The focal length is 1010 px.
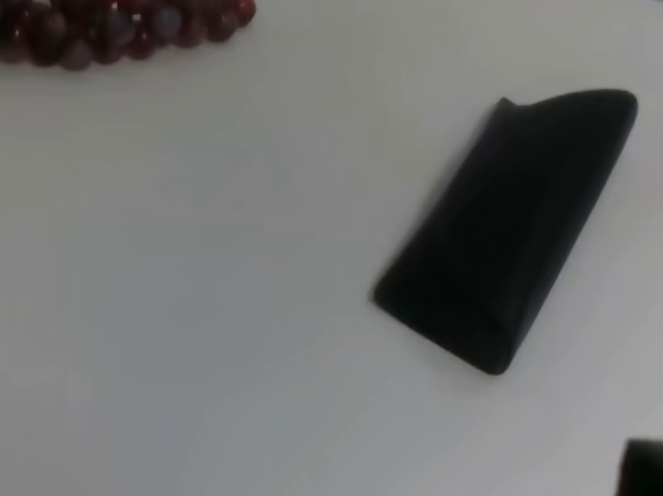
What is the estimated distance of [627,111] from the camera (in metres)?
0.508

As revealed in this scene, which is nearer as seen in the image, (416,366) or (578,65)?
(416,366)

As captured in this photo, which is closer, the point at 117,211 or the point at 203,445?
the point at 203,445

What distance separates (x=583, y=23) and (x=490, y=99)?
0.088 meters

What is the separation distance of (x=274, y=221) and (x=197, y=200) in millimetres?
39

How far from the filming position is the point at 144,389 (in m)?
0.414

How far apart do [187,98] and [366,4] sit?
0.127m

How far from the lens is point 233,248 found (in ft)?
1.530

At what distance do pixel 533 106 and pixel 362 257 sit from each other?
129 mm

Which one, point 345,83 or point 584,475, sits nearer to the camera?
point 584,475

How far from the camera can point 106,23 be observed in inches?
20.16

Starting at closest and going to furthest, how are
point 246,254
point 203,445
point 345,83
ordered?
point 203,445 < point 246,254 < point 345,83

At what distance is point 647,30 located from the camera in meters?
0.592

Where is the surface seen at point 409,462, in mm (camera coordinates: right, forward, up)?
(32, 405, -86)

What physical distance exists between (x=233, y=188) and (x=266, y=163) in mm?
23

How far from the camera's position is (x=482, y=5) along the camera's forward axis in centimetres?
59.5

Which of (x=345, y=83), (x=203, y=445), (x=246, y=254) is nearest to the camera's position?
(x=203, y=445)

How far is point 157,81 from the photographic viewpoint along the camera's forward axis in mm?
532

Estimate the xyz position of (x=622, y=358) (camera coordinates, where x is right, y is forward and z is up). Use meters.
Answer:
(0.126, 0.448, -0.048)

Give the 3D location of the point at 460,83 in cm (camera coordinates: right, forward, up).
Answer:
(6.8, 55.2, 8.7)

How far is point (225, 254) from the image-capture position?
464mm

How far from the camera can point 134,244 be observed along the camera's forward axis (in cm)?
46.2

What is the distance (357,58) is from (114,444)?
0.261 meters
